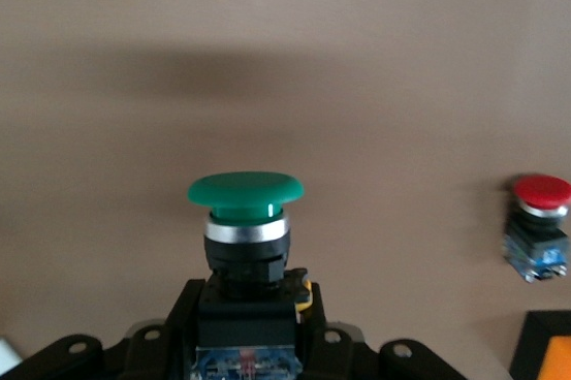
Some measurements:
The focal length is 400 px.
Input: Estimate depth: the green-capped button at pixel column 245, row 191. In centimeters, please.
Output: Approximately 14.0cm.
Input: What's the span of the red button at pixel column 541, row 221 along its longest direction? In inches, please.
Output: Approximately 3.3in.
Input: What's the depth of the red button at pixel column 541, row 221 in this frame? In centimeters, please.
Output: Approximately 29.2cm.
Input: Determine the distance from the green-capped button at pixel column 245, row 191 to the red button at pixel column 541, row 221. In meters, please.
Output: Approximately 0.257m.
